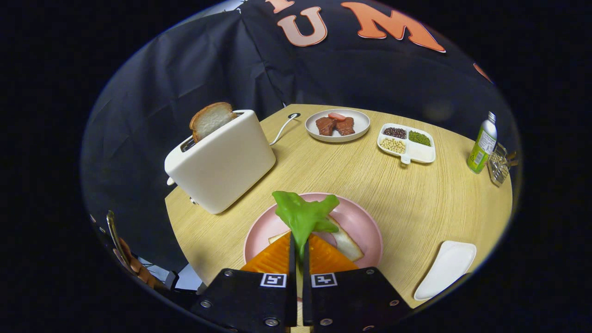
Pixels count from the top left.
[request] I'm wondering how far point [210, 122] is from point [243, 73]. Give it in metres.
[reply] Approximately 0.884 m.
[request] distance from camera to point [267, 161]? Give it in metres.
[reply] Estimated at 0.345 m.
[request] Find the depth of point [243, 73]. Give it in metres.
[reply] Point [243, 73] sits about 0.754 m away.
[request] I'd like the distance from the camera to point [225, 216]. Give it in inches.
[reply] Roughly 11.6 in from the viewpoint.
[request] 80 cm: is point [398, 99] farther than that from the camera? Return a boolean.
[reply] false
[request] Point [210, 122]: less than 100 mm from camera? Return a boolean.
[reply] false
